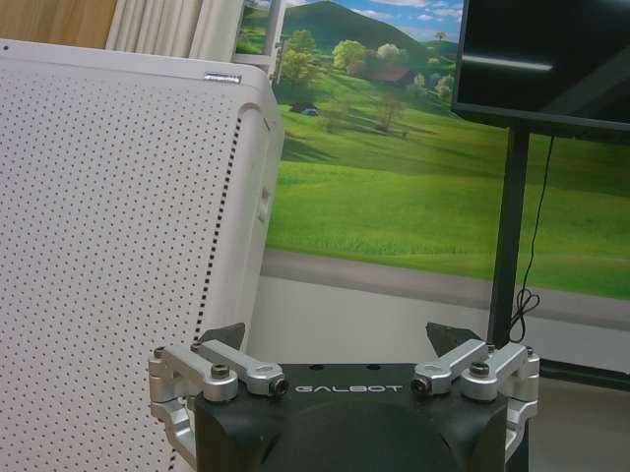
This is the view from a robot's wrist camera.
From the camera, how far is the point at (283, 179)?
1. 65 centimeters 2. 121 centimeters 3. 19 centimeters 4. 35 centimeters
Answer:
2.
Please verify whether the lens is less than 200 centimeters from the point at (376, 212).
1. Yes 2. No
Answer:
1.
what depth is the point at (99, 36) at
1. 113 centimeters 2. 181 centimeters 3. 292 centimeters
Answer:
1.
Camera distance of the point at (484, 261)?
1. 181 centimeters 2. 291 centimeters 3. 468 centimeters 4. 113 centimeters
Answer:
4.
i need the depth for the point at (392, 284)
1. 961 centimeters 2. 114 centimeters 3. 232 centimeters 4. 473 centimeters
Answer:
2.
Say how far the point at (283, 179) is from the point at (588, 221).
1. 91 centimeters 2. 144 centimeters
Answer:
1.
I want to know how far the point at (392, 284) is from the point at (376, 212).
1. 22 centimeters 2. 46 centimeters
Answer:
1.
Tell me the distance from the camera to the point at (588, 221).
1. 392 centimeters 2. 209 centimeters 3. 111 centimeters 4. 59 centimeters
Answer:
3.
